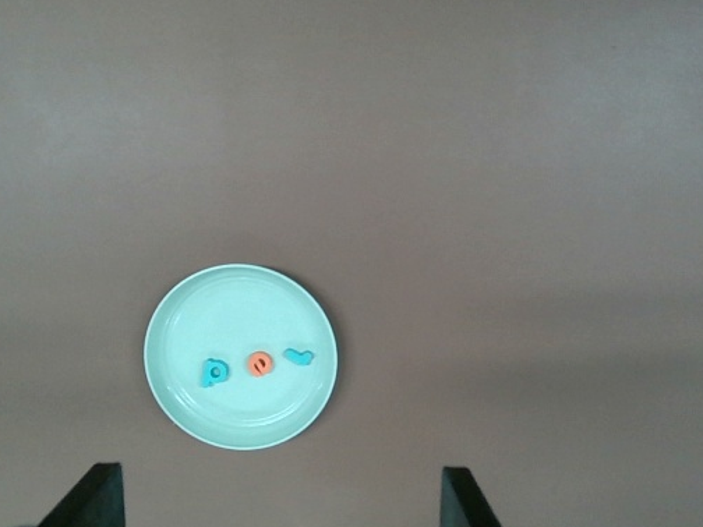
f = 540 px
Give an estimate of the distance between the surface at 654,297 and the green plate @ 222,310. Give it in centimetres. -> 44.3
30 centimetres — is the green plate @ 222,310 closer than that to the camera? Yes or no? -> no
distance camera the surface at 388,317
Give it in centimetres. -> 56.2
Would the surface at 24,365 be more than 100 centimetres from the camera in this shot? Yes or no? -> no
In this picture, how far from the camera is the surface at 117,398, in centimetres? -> 57.3
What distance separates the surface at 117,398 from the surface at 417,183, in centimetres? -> 39.5
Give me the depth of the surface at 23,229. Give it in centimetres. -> 54.5
